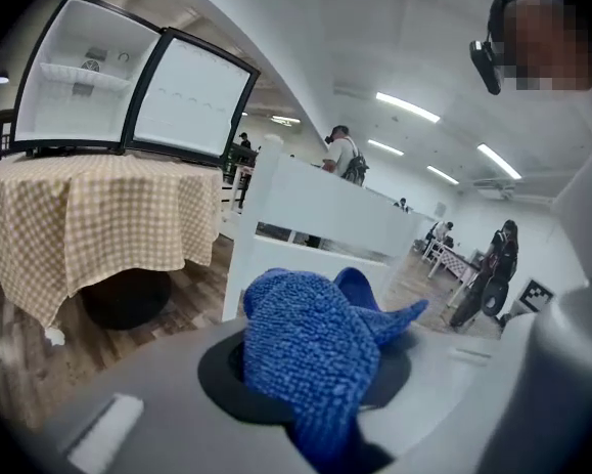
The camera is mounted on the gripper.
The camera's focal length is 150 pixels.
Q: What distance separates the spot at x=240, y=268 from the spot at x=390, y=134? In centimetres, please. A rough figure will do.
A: Best guess: 592 cm.
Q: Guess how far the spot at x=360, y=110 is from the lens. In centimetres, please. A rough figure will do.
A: About 349 cm.
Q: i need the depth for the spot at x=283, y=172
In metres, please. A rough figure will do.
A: Roughly 0.20 m.
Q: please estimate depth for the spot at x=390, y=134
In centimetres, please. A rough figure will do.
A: It's about 396 cm away.
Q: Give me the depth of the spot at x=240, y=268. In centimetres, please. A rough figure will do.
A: About 24 cm.
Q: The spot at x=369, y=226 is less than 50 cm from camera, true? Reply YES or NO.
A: YES.
